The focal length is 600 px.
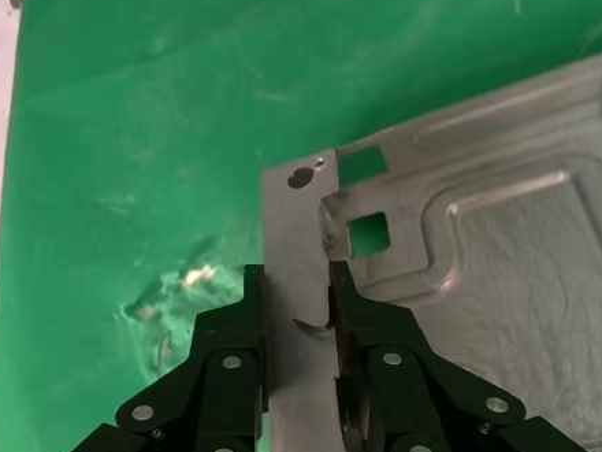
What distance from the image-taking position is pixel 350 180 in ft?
0.683

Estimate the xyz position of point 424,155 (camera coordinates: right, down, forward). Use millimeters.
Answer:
(40, -23, 201)

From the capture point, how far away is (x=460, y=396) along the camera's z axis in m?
0.110

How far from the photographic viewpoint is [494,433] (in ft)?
0.332

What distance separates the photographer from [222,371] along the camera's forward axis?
11.7 cm

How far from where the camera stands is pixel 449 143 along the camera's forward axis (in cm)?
19.8

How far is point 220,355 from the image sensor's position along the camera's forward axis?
123 mm

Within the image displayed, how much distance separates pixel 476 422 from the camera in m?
0.105

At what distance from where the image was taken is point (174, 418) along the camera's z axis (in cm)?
10.4

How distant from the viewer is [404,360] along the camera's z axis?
0.118 m
